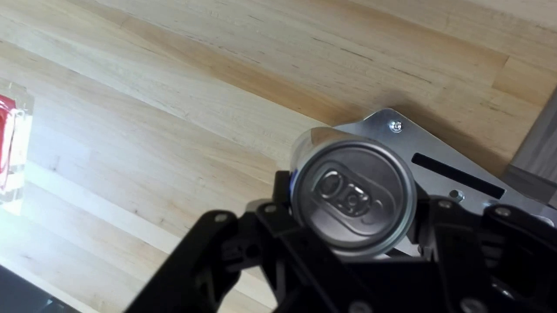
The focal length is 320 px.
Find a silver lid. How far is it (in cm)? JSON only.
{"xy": [354, 186], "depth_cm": 15.1}
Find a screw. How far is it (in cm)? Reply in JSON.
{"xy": [395, 125], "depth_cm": 34.9}
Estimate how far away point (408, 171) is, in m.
0.148
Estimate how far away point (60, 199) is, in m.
0.512
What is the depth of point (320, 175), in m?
0.152
